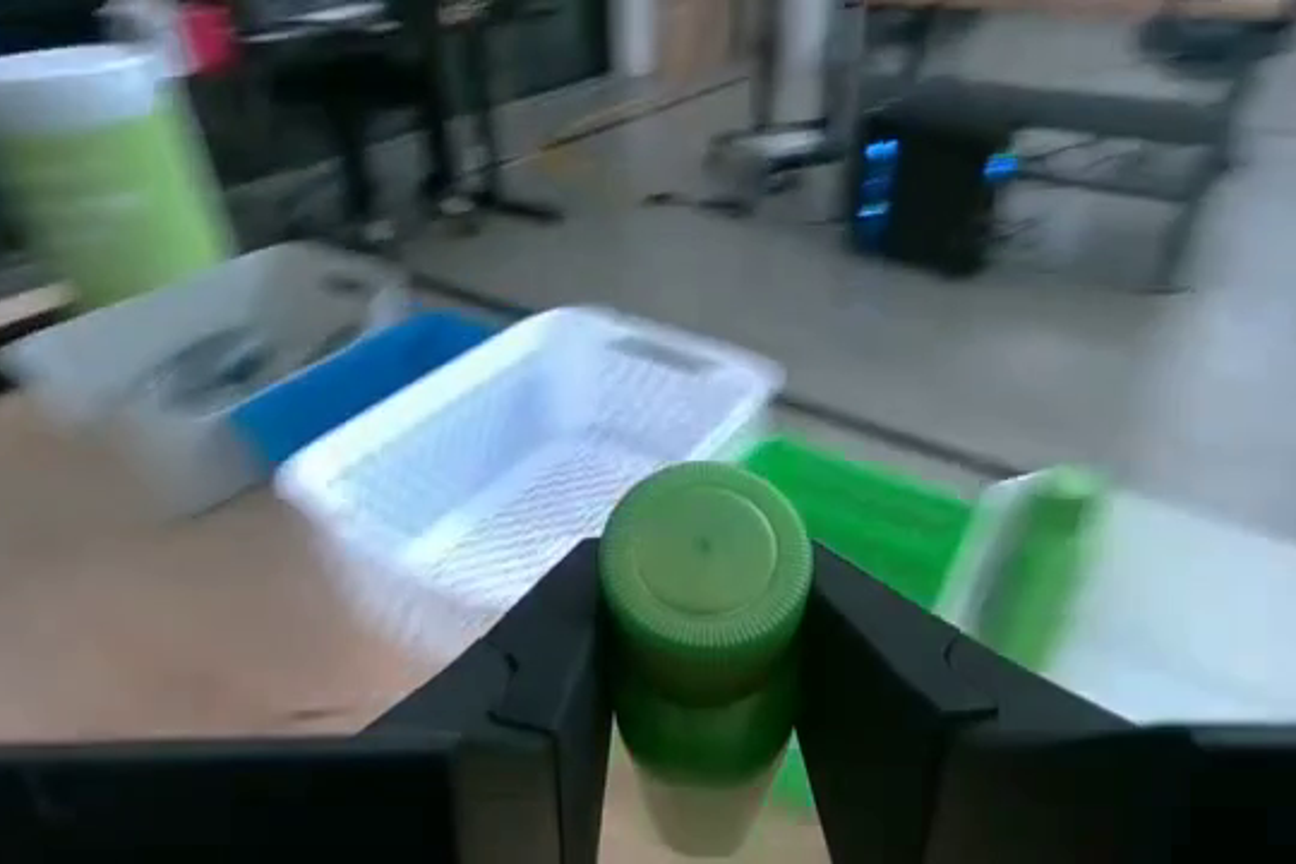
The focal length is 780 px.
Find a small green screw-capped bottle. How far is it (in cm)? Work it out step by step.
Pixel: (706, 548)
Opposite edges: (618, 660), (795, 660)
Apparent size = 795 - 618 = 177 px
Real size ≈ 1.9 cm
Depth = focal length × real size / apparent size = 780 × 1.9 / 177 = 8.4 cm
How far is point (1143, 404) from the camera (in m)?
2.015
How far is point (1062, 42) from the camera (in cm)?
321.4
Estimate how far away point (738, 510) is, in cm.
8.4
